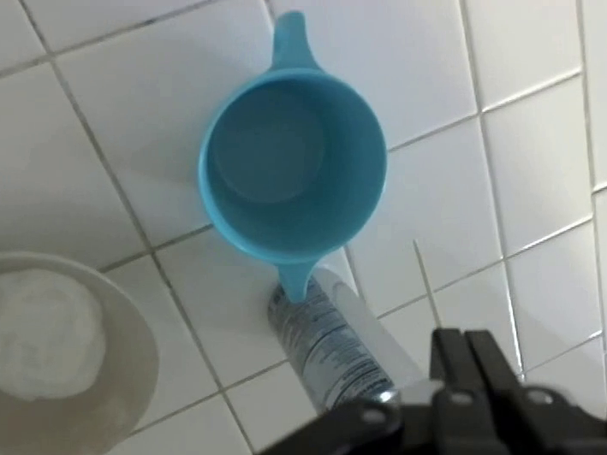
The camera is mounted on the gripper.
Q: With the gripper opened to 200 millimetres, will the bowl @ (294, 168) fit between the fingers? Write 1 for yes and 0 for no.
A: 1
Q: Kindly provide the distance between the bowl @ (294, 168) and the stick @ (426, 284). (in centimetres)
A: Straight line: 13 centimetres.
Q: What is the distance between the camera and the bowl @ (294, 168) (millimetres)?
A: I'd say 370 millimetres.
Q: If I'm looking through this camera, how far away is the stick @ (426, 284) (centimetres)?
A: Somewhere near 44 centimetres.
